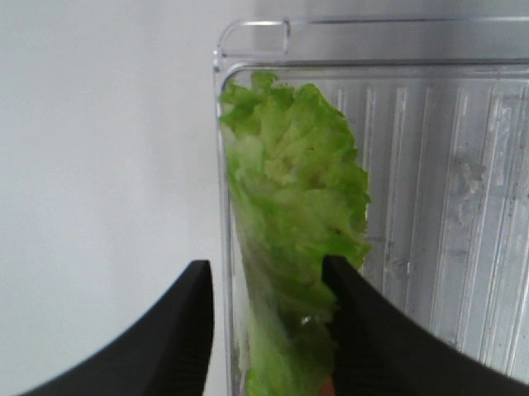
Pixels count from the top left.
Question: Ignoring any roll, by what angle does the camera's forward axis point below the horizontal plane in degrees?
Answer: 71°.

